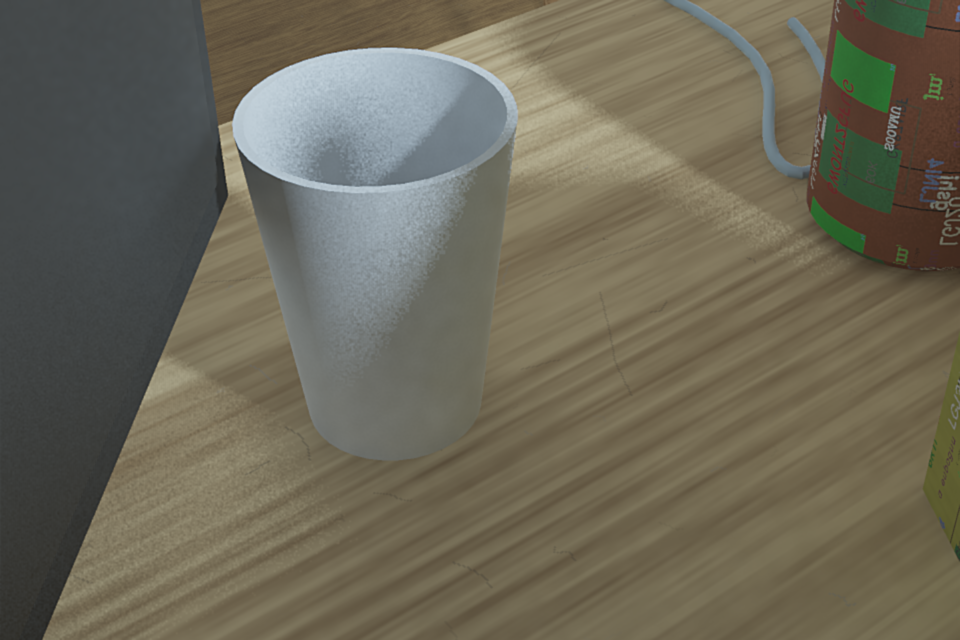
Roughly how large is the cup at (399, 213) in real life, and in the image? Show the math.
Actual span ≈ 12.7 cm
Endpoints: (355, 50), (461, 436)
Span in pixels = sqrt((461 - 355)^2 + (436 - 50)^2) = 400 px
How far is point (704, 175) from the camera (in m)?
0.600
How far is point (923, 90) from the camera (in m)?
0.496
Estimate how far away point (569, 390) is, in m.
0.496
